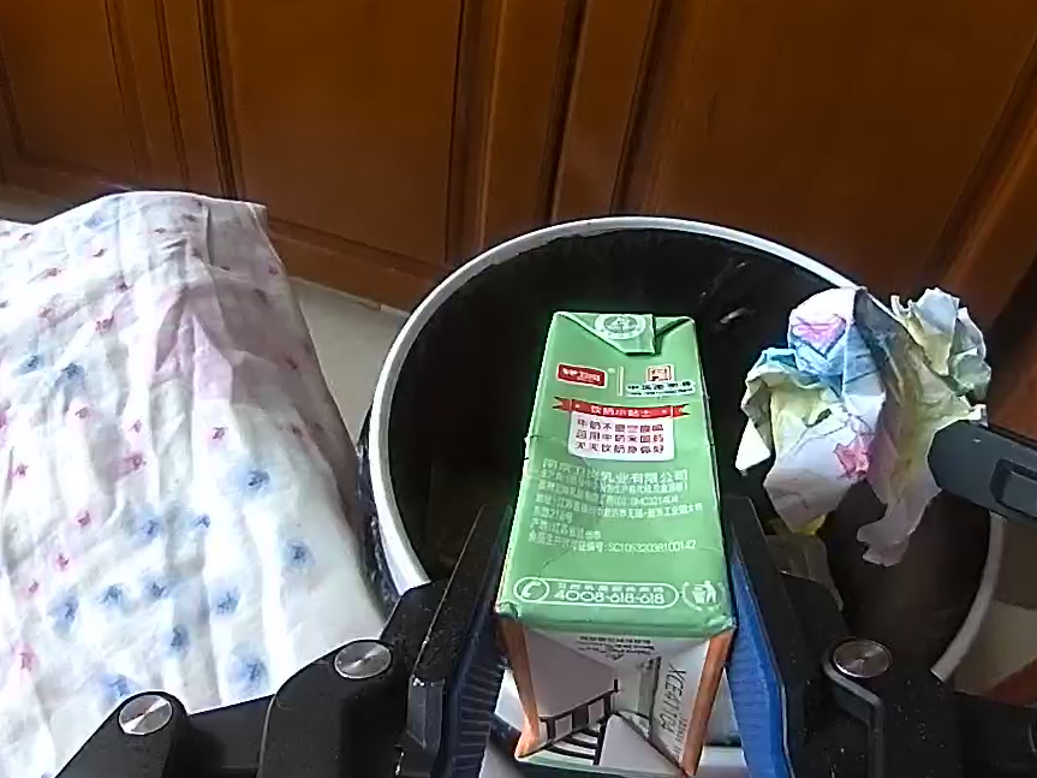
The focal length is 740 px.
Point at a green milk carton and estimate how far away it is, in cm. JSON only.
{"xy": [614, 599], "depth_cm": 9.6}
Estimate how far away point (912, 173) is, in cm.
58.9
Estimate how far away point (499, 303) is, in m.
0.263
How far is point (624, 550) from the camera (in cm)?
10.3
